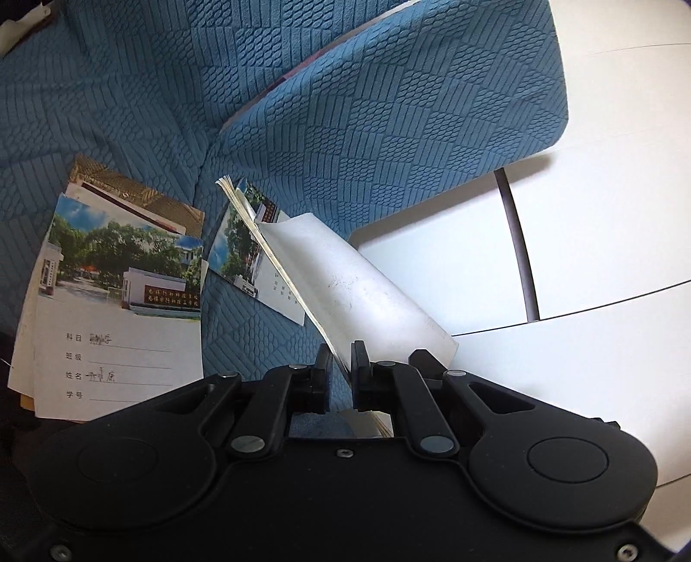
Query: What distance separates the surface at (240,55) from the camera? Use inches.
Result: Around 14.0 in.
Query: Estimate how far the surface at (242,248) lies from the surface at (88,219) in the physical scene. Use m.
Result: About 0.244 m.
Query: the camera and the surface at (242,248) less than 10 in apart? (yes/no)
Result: No
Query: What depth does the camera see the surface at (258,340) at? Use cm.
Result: Depth: 44.3 cm.
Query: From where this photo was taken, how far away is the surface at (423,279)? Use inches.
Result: It's roughly 27.4 in from the lens.
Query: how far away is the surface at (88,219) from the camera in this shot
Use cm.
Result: It's 23.5 cm away.
